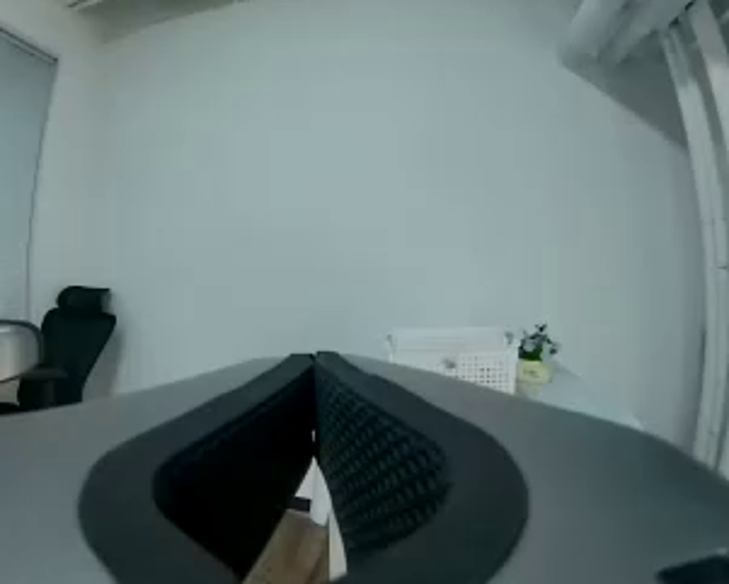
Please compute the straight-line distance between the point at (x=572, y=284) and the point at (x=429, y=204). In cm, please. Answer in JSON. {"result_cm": 66.7}
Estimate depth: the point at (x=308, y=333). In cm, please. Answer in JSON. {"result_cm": 161.6}
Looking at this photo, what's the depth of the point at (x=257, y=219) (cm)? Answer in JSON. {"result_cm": 159.5}
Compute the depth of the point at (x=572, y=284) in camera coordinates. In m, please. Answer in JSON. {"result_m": 1.440}
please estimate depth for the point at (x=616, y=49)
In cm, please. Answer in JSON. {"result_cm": 117.8}
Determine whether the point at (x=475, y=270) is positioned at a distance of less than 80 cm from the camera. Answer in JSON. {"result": false}
